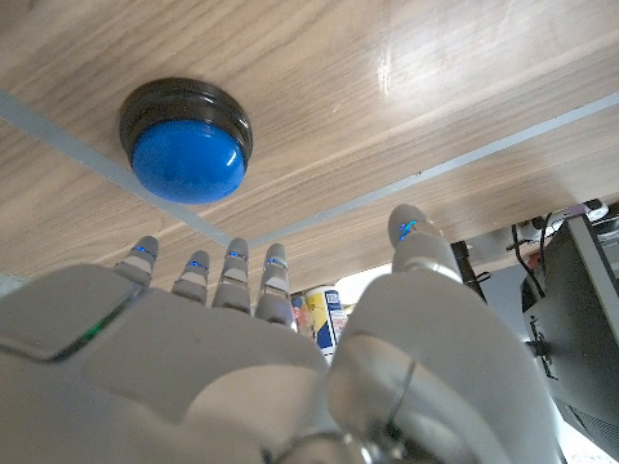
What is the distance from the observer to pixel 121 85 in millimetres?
162

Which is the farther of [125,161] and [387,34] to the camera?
[125,161]

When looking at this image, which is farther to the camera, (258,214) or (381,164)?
(258,214)

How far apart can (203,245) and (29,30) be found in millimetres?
237

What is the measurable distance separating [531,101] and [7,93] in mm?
369

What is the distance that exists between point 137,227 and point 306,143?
0.625 ft

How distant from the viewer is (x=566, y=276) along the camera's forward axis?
1.713 feet

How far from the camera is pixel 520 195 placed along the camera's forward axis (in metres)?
0.406

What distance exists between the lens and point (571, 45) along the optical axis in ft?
0.701

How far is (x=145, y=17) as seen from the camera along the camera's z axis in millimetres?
138

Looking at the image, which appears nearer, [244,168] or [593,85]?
[244,168]

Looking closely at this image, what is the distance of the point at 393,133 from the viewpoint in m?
0.248

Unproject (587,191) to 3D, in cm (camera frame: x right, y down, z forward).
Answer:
(39.8, -5.4, 44.1)

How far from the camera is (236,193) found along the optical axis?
0.270m

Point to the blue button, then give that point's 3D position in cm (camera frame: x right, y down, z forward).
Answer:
(185, 142), at (-7.6, -5.0, 16.9)

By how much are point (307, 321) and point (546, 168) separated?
0.635 meters

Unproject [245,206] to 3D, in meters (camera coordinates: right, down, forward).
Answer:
(-0.067, -0.024, 0.292)

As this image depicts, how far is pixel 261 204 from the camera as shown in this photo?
29.4 cm
